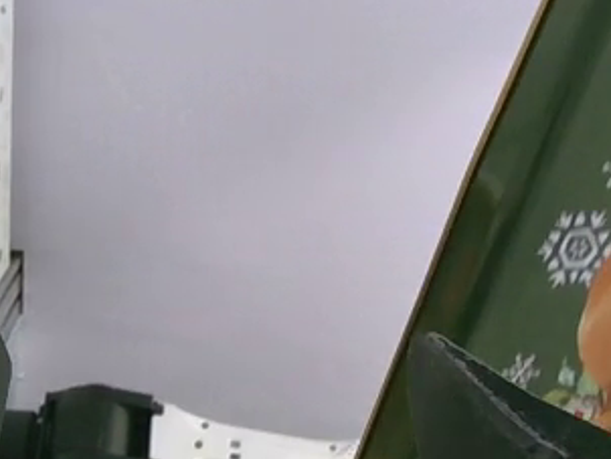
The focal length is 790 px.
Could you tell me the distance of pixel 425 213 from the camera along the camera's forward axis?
873mm

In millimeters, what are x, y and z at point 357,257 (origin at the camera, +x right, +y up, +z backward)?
(56, -31, -880)

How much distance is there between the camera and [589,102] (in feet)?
0.585

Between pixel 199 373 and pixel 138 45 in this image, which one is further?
pixel 199 373

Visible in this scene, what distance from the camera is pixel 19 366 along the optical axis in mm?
866

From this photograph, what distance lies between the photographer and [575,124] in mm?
178

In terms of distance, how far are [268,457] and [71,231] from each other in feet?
1.197

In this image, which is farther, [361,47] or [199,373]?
[199,373]

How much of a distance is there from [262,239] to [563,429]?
2.514 feet

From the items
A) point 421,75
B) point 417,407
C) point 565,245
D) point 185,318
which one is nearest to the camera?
point 417,407

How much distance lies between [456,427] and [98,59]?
0.730 meters

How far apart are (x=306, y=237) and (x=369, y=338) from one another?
14.4cm

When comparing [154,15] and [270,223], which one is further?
[270,223]

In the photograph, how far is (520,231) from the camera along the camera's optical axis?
0.181 m

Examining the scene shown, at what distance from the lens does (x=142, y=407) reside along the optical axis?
0.577 meters

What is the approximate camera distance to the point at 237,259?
864mm

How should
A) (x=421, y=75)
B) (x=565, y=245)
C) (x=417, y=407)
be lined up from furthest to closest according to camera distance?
(x=421, y=75) → (x=565, y=245) → (x=417, y=407)

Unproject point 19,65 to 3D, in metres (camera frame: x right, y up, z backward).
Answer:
(-0.288, 0.165, -0.771)

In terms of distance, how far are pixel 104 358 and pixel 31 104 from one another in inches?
11.66

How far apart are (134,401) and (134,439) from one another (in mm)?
29

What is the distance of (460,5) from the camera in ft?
2.645

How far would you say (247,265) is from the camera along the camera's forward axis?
868 mm

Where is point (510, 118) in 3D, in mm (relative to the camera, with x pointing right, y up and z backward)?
(47, 25, -183)
